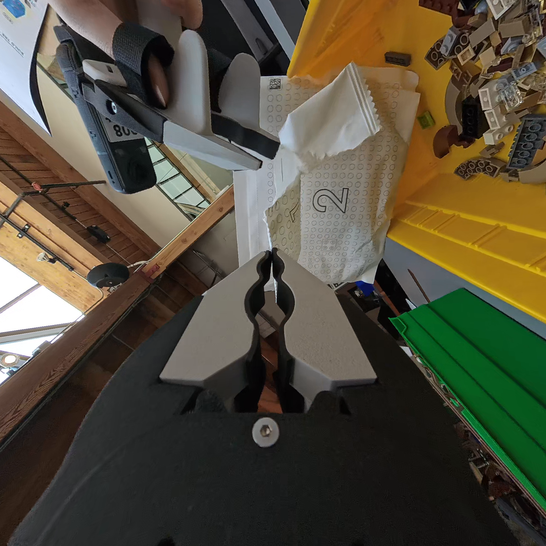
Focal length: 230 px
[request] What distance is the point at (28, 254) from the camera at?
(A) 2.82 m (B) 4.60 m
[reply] (A)
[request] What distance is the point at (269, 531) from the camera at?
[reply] 0.04 m
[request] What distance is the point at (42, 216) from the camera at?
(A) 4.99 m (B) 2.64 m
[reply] (B)
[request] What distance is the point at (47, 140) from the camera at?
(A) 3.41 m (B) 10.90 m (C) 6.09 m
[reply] (A)
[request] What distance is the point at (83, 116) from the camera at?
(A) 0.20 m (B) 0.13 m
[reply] (A)
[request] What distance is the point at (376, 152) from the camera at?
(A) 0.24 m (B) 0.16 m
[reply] (A)
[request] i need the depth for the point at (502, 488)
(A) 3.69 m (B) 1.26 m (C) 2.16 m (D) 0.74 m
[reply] (A)
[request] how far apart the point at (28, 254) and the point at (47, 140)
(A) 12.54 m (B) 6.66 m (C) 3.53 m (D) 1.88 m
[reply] (D)
